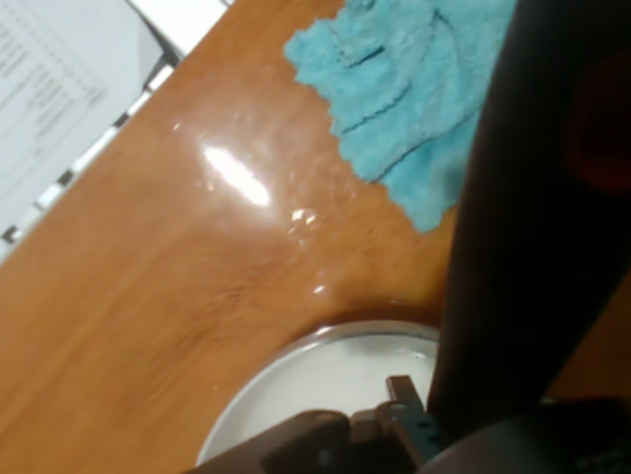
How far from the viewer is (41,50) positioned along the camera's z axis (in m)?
0.384

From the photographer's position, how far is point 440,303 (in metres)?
0.389

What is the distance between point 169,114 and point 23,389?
17.8 centimetres

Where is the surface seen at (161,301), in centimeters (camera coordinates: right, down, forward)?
(-8.8, 3.7, 39.3)

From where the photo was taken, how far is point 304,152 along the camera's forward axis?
1.254 ft

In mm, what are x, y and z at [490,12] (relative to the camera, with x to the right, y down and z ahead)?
(87, -112, 341)

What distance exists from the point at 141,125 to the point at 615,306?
0.284m

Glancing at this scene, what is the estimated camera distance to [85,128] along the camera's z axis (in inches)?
15.22

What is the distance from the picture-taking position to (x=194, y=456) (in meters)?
0.400

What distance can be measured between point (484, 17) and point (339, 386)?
8.09 inches

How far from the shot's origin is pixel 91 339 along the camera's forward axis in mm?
396

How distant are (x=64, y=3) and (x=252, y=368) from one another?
22.8 centimetres

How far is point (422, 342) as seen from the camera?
30.8 cm

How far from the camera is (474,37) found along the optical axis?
0.344m

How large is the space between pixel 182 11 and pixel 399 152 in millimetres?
144

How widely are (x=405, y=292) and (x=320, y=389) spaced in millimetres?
72

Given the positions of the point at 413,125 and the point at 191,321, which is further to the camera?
the point at 191,321

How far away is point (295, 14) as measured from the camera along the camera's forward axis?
0.375 m

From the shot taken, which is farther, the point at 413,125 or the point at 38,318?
the point at 38,318

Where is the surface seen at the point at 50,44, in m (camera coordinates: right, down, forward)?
(-0.146, -0.106, 0.384)
